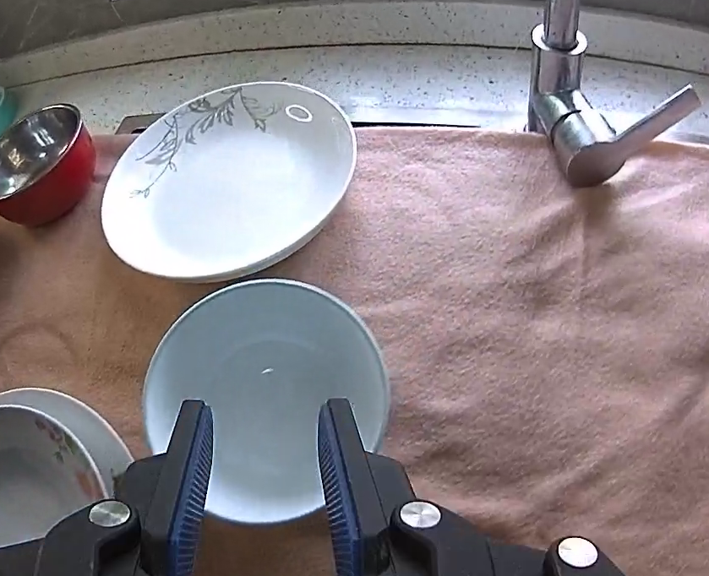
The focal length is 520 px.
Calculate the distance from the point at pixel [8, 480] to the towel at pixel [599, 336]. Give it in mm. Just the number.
359
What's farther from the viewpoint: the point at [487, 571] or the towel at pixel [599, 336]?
towel at pixel [599, 336]
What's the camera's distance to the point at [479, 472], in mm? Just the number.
242
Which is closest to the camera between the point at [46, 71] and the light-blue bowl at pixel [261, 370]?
light-blue bowl at pixel [261, 370]
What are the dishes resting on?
The dishes are resting on a pinkish-brown cloth.
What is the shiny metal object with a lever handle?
A faucet
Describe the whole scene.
Several plates and bowls are laid out on a pinkish cloth beside a speckled counter edge, with a metal faucet at the top right. A black two-fingered gripper reaches in from the bottom, over a pale blue dish.
